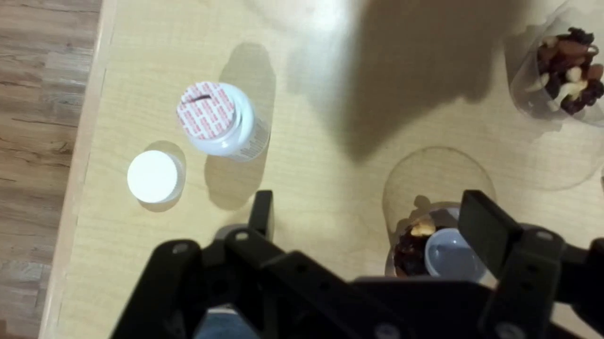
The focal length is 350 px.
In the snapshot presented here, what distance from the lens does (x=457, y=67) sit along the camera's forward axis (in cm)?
29.1

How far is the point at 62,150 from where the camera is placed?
114.9 cm

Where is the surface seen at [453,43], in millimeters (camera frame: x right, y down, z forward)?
(126, -107, 292)

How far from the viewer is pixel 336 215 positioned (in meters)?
0.291

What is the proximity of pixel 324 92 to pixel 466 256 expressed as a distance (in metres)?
0.171

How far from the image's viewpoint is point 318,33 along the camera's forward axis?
0.997 ft

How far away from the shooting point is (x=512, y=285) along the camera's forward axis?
0.086m

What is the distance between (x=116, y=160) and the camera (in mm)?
312

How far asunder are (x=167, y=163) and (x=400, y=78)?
0.686 ft

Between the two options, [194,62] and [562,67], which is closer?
[562,67]

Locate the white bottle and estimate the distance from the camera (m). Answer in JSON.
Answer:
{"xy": [242, 125], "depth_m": 0.230}

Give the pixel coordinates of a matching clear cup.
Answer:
[528,95]

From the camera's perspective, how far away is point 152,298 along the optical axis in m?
0.087

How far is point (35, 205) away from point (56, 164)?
151mm

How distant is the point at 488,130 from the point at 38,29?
1468mm

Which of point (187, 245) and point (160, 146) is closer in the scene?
point (187, 245)

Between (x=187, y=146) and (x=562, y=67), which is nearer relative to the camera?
(x=562, y=67)

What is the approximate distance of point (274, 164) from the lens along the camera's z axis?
29.9 cm

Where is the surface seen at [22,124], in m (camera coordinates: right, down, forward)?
(-0.953, -0.155, 1.172)
